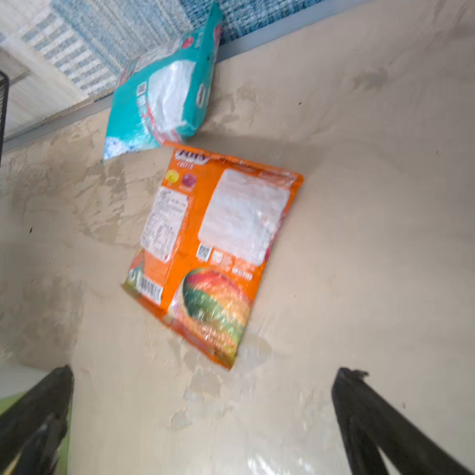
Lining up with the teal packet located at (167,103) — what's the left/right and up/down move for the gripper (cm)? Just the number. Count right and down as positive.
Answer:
[-3.7, -7.9]
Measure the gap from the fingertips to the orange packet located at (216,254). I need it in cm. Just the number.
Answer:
13.0
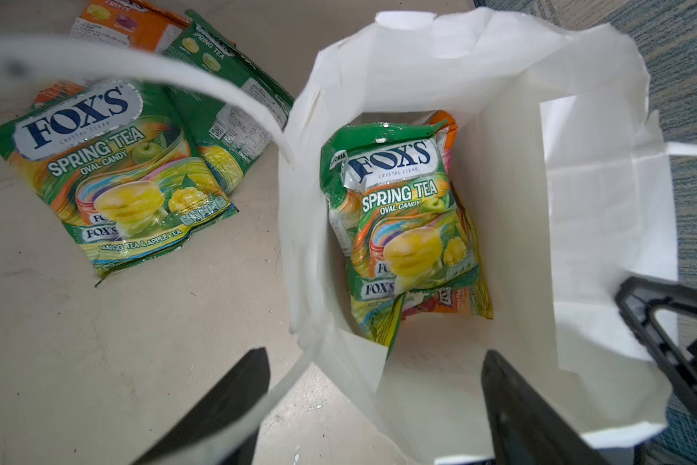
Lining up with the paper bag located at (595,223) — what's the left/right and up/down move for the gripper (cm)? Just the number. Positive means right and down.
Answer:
[11.9, -1.2]
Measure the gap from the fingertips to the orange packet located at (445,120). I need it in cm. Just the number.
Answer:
18.1
